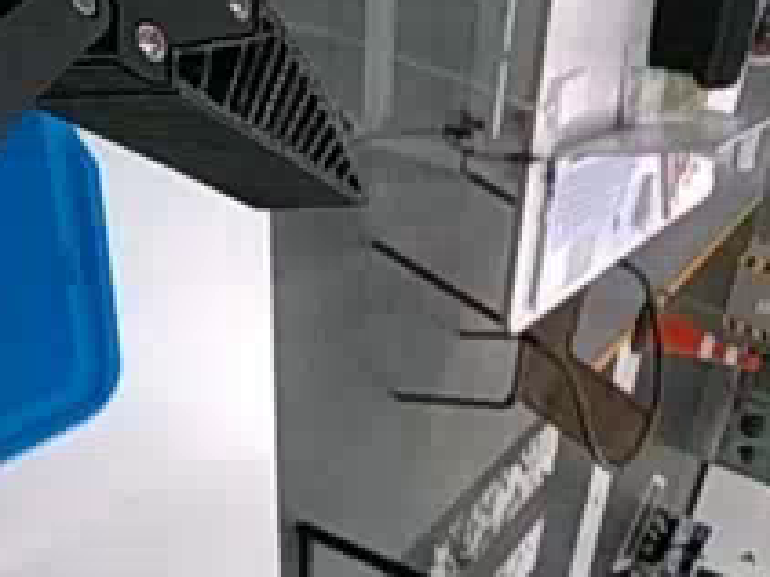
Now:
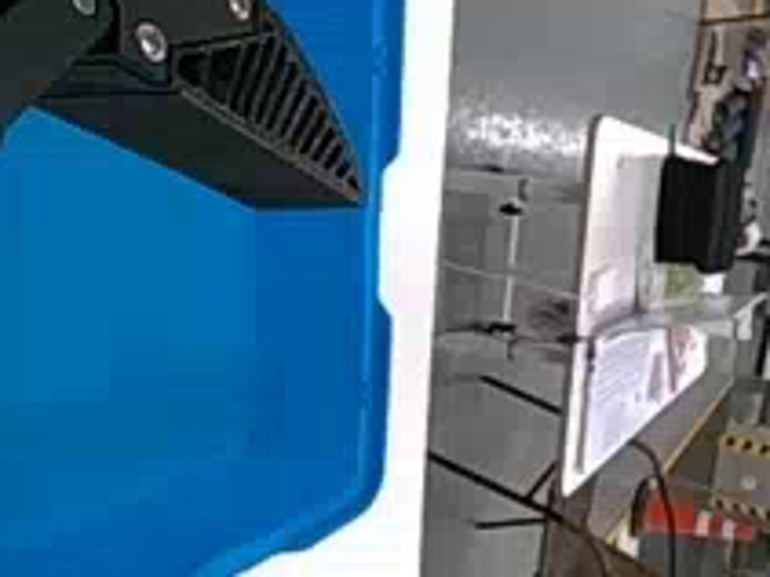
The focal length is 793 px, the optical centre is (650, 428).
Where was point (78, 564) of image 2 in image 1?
out of view
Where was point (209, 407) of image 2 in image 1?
out of view
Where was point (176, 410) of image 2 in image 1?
out of view
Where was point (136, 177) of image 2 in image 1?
out of view
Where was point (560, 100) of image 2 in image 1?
out of view
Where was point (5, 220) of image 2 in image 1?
out of view
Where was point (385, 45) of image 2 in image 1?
out of view
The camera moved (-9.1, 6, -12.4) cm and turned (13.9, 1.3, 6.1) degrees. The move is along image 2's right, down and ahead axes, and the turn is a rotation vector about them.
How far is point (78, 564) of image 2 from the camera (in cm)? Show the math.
Same point in image 1: out of view, so can't triangulate
Estimated depth ≈ 34.2 cm
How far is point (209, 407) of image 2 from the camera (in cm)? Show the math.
Same point in image 1: out of view, so can't triangulate
Estimated depth ≈ 42.9 cm
